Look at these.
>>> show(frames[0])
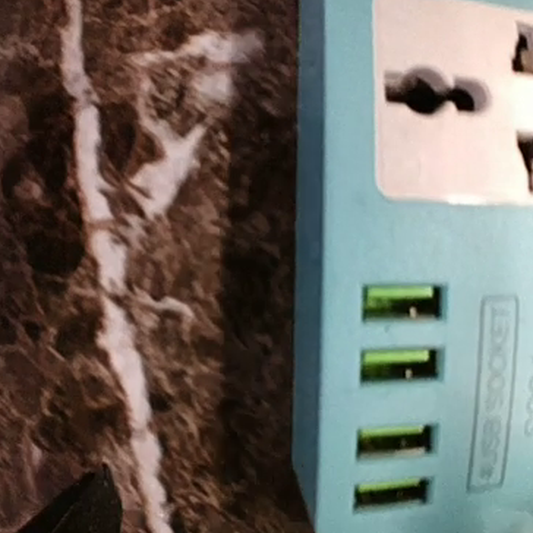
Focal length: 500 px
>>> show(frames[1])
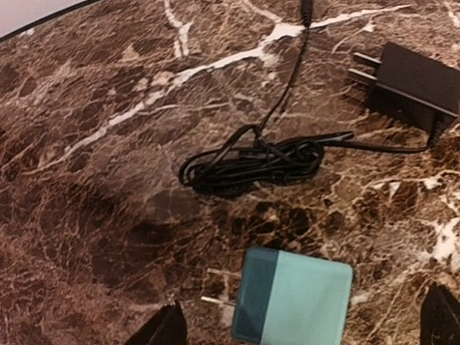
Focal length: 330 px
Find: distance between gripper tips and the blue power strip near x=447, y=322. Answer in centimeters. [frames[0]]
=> Distance is 5.1 centimetres.
